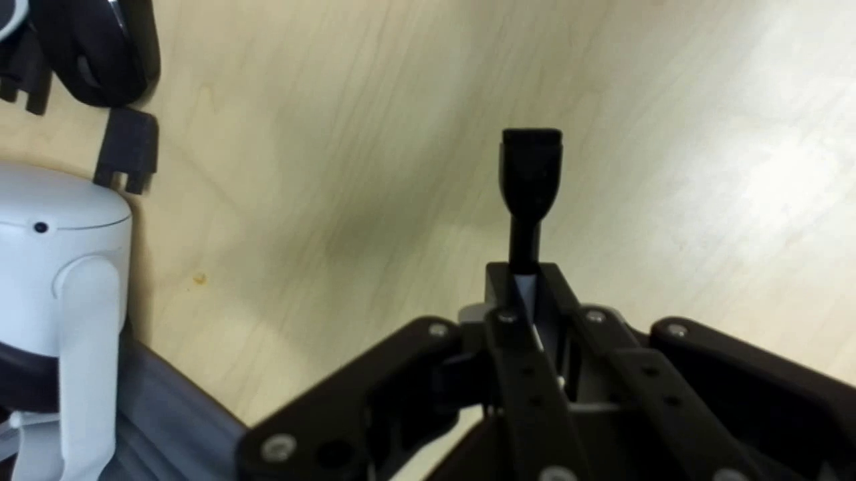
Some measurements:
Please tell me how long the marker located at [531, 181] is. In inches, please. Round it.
That's around 2 inches.
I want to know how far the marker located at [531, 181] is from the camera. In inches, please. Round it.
I'd say 6 inches.
